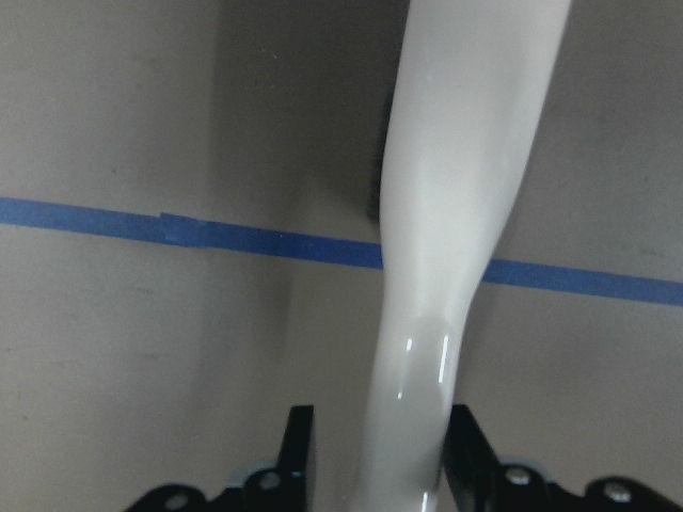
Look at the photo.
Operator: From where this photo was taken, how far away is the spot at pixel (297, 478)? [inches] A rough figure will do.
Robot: ~4 in.
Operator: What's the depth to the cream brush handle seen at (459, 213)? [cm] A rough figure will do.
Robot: ~11 cm.
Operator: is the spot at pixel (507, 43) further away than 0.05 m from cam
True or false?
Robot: True.
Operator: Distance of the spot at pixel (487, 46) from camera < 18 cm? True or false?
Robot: True.
